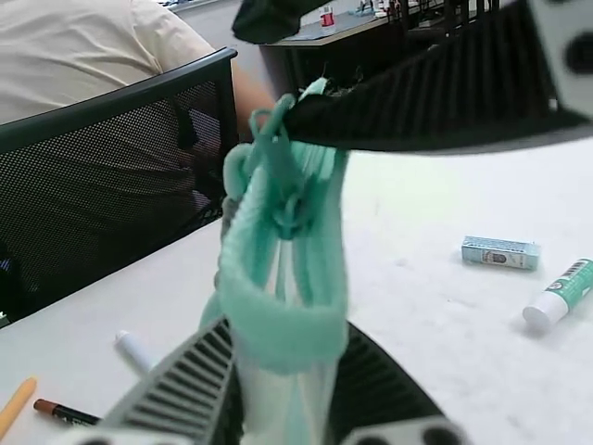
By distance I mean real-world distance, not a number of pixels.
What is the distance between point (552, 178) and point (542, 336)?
0.700 feet

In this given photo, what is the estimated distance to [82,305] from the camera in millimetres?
435

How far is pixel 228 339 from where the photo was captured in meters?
0.135

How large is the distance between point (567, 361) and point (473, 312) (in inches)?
2.51

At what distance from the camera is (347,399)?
0.396 feet

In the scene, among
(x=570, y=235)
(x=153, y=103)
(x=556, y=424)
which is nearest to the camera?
(x=556, y=424)

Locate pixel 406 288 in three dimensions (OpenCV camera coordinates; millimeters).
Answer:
(89, 52, 341)

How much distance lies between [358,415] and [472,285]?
242 millimetres

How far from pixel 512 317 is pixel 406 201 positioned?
0.187 m

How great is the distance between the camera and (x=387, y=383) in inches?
4.78

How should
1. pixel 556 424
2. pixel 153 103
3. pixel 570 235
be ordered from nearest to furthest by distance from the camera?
pixel 556 424, pixel 570 235, pixel 153 103

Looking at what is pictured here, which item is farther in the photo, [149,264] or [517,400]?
[149,264]

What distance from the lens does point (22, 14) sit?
1.952ft

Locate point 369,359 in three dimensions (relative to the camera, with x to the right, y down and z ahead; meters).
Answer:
(0.023, 0.042, 0.132)

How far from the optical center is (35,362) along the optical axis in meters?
0.382

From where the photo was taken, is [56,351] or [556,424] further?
[56,351]

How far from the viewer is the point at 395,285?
0.349 metres

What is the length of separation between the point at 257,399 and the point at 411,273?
25.1cm

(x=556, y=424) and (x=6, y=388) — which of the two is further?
(x=6, y=388)

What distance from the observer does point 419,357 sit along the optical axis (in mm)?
283

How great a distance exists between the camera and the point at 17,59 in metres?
0.583

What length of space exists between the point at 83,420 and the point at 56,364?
3.49 inches

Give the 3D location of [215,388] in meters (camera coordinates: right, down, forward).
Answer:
(-0.023, 0.046, 0.117)
